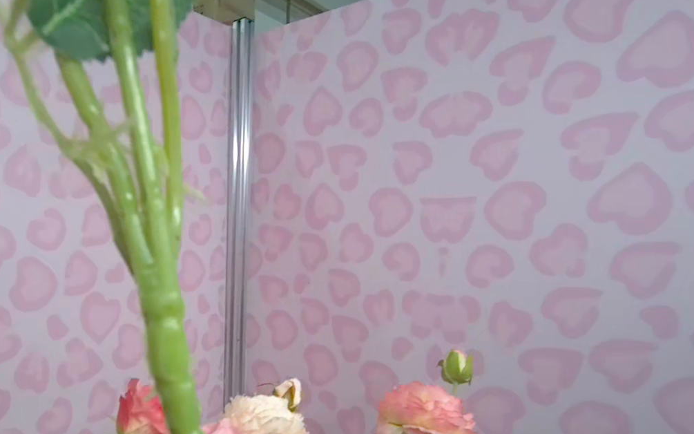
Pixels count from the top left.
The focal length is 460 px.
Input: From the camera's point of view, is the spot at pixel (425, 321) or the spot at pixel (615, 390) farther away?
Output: spot at pixel (425, 321)
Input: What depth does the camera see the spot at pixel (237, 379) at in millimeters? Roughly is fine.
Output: 894
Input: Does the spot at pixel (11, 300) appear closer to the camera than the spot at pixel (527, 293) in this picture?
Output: yes
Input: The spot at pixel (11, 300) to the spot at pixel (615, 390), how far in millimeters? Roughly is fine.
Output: 779
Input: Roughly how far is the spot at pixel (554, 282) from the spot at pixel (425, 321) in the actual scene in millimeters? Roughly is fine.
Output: 170
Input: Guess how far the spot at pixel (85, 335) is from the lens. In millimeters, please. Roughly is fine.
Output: 623
